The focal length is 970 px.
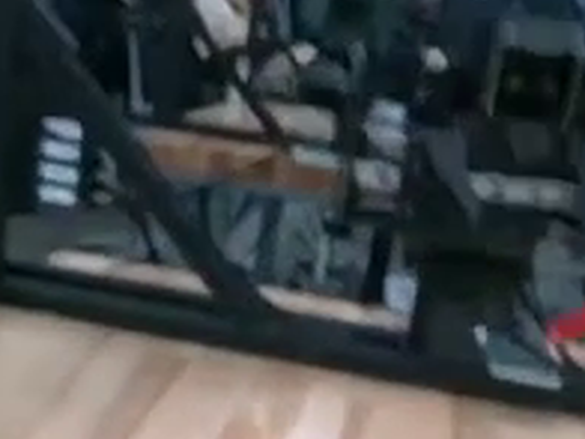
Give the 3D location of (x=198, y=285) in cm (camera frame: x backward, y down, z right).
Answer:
(-77.1, 5.3, -7.6)

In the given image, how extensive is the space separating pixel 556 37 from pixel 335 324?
0.923 ft

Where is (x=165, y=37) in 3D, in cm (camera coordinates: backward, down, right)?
(-225.2, -40.6, -29.0)

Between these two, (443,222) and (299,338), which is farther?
(299,338)

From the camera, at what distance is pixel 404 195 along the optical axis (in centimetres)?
52.3

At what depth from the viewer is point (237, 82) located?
212.1 centimetres

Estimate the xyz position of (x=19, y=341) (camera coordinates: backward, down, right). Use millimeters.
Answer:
(-665, 85, -191)

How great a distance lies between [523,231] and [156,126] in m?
1.322

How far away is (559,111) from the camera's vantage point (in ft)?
1.754

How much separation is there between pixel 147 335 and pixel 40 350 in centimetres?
9.1

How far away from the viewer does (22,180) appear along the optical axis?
0.741 meters

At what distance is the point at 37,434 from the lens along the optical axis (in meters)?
0.528

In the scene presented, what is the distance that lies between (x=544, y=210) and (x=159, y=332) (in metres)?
0.315

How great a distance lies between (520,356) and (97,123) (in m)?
0.348

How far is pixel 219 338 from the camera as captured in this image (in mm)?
712

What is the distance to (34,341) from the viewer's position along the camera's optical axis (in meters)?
0.670

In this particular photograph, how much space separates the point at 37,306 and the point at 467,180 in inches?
14.68

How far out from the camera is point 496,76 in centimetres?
54.9

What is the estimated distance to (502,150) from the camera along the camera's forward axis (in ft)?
1.730
